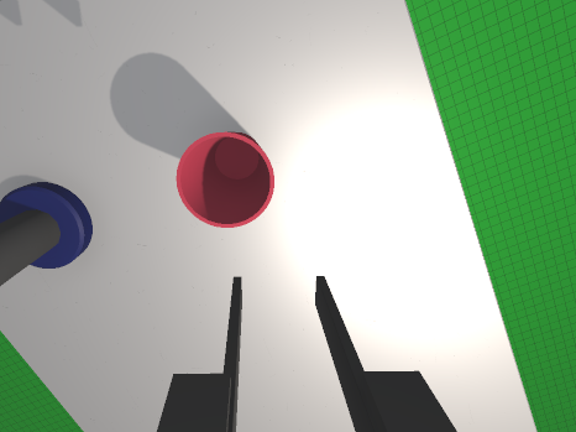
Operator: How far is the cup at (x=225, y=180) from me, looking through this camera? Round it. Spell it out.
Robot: thirty-one centimetres
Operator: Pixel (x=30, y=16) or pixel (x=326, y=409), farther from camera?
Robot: pixel (x=326, y=409)
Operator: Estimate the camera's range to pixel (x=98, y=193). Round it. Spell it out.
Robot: thirty-two centimetres
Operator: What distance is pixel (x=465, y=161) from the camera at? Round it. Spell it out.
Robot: one hundred four centimetres
